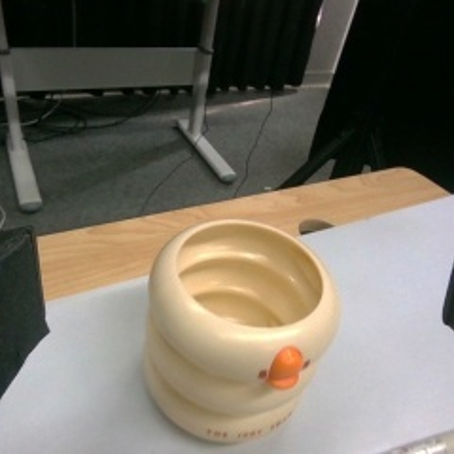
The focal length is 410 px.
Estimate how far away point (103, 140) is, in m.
1.811
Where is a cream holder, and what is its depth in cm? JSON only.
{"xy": [244, 305], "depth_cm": 27.0}
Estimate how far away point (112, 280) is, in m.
0.354
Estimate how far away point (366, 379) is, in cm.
29.0
